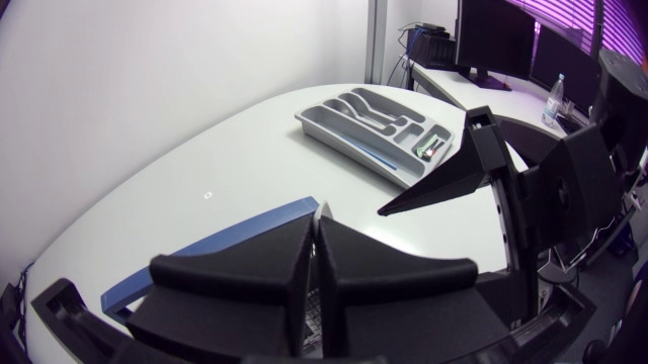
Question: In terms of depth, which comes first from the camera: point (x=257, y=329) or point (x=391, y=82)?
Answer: point (x=257, y=329)

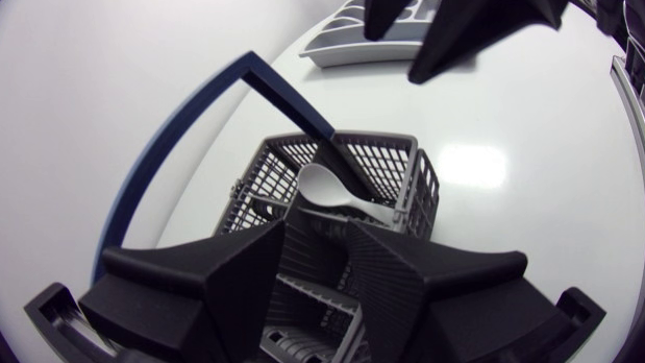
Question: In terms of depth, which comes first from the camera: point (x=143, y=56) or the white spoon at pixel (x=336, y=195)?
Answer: white spoon at pixel (x=336, y=195)

